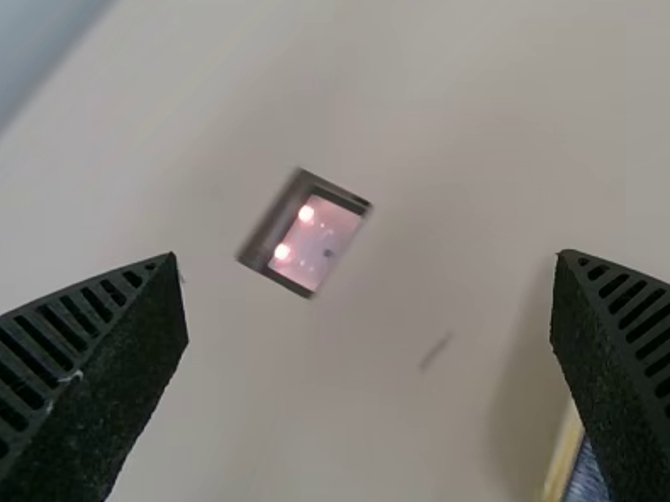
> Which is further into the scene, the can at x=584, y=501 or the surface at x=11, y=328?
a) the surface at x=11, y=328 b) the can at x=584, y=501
b) the can at x=584, y=501
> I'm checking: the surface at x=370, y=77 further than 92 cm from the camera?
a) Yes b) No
b) No
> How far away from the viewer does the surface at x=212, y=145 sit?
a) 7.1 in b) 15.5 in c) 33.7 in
b) 15.5 in
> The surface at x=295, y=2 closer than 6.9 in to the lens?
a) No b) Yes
a) No
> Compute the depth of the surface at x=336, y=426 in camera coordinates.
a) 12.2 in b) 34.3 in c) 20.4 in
a) 12.2 in
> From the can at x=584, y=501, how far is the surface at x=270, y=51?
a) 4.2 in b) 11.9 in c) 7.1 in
b) 11.9 in
